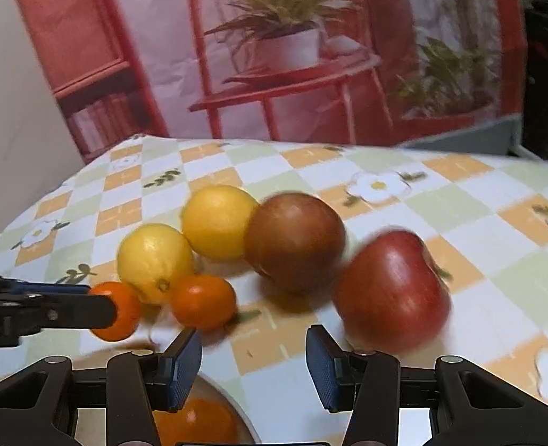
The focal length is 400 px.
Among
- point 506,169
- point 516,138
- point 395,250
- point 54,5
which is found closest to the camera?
point 395,250

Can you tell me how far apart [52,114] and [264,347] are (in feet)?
3.618

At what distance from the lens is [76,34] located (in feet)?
2.265

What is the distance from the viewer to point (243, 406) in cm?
19.8

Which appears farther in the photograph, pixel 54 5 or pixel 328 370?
pixel 54 5

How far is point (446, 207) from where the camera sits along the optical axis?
302 mm

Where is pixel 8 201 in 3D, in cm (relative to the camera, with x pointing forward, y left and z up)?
(111.6, 88.5, 8.3)

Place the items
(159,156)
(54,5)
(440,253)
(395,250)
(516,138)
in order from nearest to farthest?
(395,250) < (440,253) < (159,156) < (54,5) < (516,138)

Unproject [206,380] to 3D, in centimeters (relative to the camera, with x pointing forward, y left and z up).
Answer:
(18.3, 3.3, -7.7)

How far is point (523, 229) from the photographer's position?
25.6 centimetres

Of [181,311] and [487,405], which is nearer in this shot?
[487,405]

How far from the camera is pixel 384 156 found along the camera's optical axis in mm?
397

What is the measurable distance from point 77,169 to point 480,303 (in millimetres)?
1186

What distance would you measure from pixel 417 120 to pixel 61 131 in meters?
1.022

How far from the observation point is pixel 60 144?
3.520 feet

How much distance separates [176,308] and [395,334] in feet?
0.431

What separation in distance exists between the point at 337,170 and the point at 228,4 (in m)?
0.564

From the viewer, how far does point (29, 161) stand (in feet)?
3.519

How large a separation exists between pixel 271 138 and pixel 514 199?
698mm

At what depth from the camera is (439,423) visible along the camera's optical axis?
0.072 metres

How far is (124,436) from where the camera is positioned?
0.058 metres

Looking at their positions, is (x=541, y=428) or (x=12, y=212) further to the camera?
(x=12, y=212)

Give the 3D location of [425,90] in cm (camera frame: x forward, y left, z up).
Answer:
(94.9, -39.9, 34.8)
